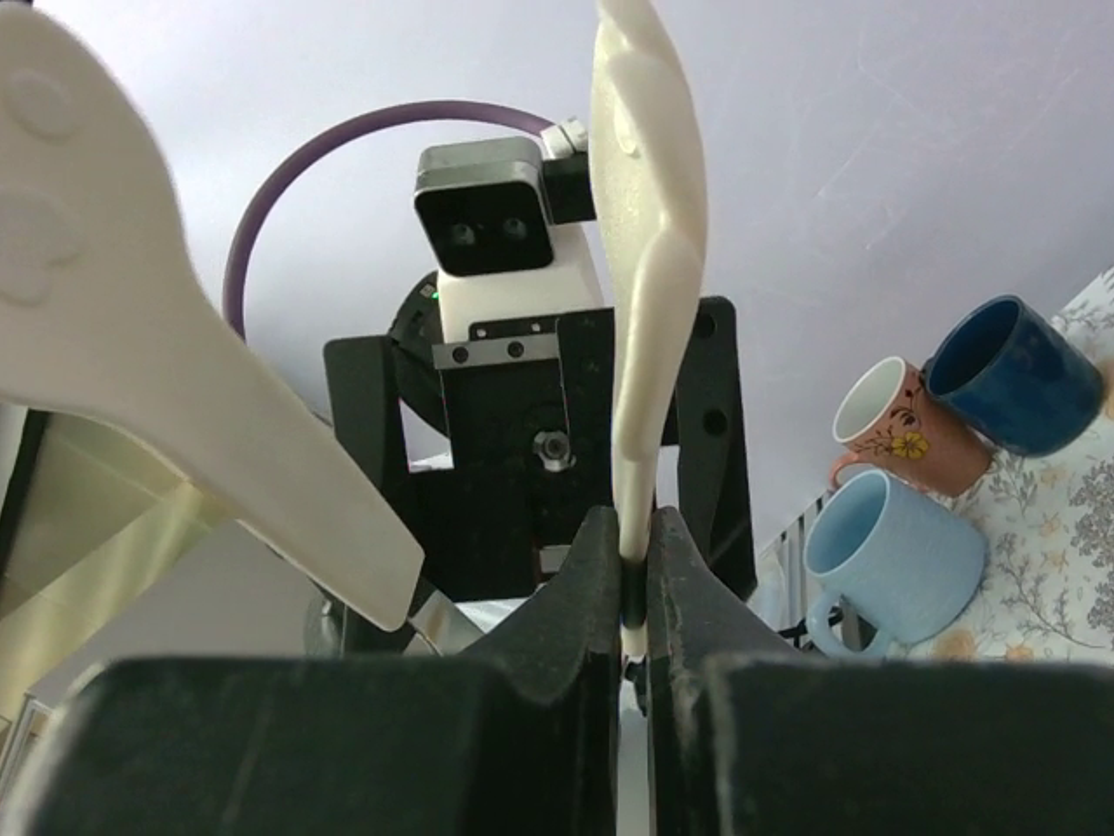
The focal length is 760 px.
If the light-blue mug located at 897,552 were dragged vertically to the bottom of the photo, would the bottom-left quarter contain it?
No
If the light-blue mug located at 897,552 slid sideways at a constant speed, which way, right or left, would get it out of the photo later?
Left
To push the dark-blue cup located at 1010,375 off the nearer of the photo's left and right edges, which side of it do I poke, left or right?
Left
